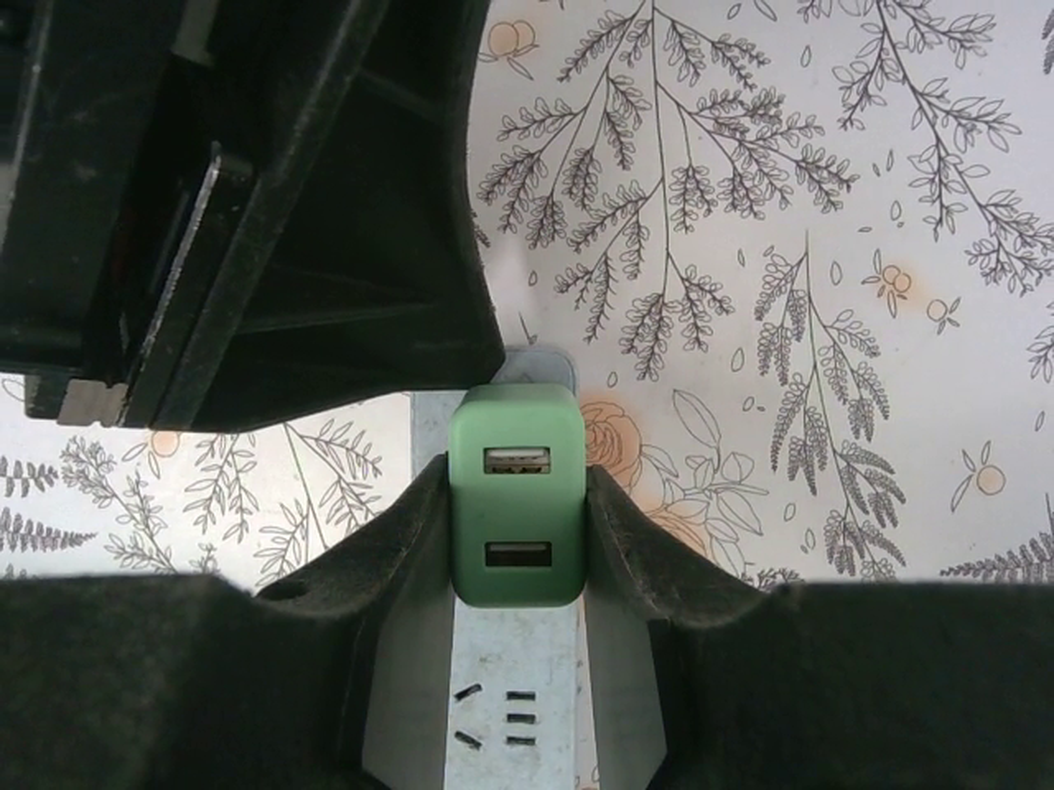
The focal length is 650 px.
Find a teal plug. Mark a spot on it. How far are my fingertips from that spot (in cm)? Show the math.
Where the fingertips would meet: at (522, 475), depth ≈ 14.9 cm
Teal plug: at (517, 435), depth ≈ 12.0 cm
Forward = object depth - fingertip depth = 12.0 - 14.9 = -2.9 cm
Right of the fingertips ≈ -0.1 cm
Down from the fingertips ≈ -1.1 cm
Total distance = √(forward² + right² + down²) = √((-2.9)² + (-0.1)² + (-1.1)²) = 3.1 cm
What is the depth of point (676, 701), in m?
0.055
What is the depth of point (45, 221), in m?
0.073
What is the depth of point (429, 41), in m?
0.080
